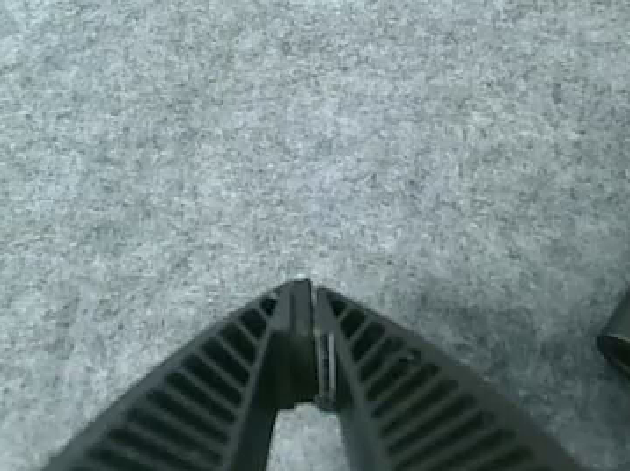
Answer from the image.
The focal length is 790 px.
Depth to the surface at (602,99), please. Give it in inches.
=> 8.0 inches
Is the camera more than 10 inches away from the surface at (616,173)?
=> No
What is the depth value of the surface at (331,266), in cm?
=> 19.2 centimeters
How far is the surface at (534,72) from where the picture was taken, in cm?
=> 20.8 centimeters
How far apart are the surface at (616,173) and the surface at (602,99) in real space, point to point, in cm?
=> 2.2 centimeters
